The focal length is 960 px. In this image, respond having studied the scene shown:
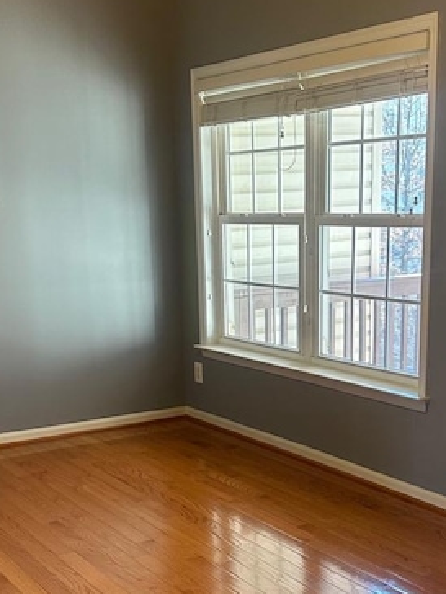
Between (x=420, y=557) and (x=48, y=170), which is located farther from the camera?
(x=48, y=170)

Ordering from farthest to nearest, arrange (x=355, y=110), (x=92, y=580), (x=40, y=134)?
1. (x=40, y=134)
2. (x=355, y=110)
3. (x=92, y=580)

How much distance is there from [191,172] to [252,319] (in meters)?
0.90

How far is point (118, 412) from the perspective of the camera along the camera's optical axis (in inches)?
218

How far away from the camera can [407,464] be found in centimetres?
407

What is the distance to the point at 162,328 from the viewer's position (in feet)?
18.6

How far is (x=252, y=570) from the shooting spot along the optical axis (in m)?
3.34

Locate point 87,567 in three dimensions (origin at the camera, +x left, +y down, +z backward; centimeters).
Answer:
(50, 99, -342)

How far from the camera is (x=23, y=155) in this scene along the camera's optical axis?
5.13 m

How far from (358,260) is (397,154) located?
0.53 metres

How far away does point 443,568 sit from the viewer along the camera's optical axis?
333 cm

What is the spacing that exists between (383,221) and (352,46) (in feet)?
2.39

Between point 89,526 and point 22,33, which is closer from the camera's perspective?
point 89,526

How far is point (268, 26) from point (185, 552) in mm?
2540

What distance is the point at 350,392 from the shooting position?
4.36m

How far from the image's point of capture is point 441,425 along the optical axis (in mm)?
3892

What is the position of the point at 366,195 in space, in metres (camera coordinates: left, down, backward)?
(-0.63, -0.44, -4.35)

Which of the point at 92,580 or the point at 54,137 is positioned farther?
the point at 54,137

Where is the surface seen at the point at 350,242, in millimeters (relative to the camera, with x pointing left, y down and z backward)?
(-584, -240, -4487)

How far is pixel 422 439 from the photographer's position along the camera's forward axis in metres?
3.99

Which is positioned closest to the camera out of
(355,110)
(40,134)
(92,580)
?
(92,580)

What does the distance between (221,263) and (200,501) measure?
5.59ft

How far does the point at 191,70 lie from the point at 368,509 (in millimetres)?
2661
